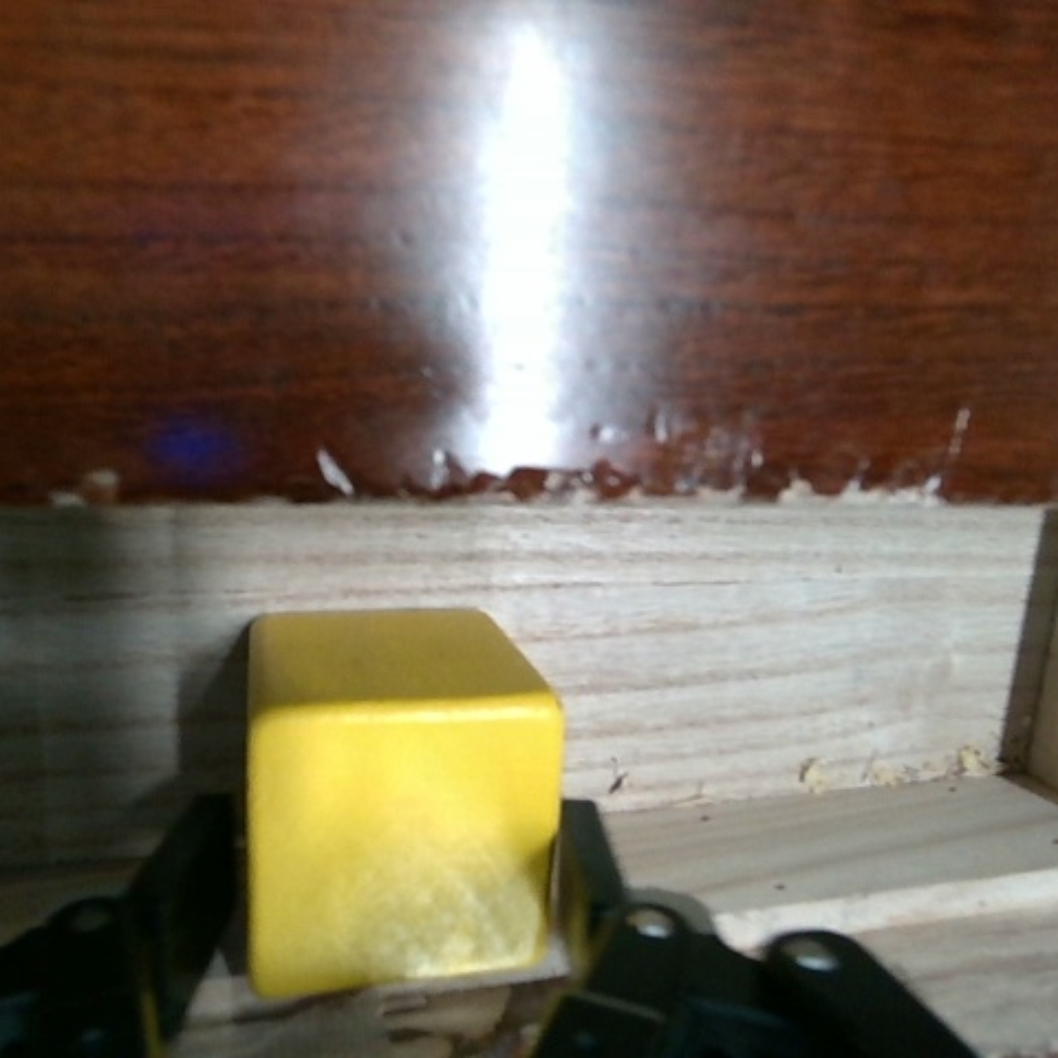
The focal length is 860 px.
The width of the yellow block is 5 cm.
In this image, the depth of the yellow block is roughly 13 cm.
